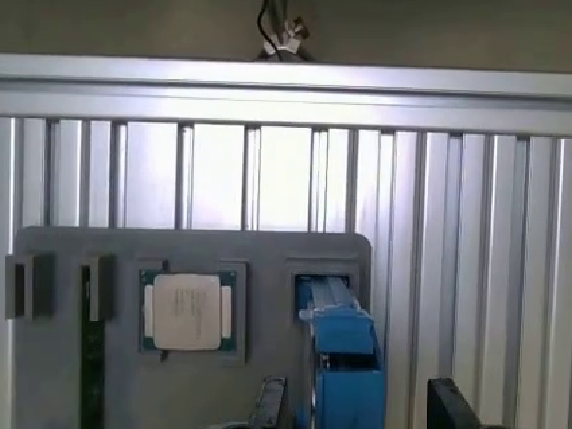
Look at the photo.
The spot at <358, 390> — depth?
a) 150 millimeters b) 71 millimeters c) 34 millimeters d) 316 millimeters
a)
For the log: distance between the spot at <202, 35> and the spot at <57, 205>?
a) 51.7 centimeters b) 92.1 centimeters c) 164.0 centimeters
b)
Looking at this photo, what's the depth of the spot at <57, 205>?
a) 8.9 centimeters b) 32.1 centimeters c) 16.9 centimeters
b)
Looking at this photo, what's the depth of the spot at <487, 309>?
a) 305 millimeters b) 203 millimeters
a)
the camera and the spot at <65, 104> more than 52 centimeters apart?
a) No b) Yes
a)
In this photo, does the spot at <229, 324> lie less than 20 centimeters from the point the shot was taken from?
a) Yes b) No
b)
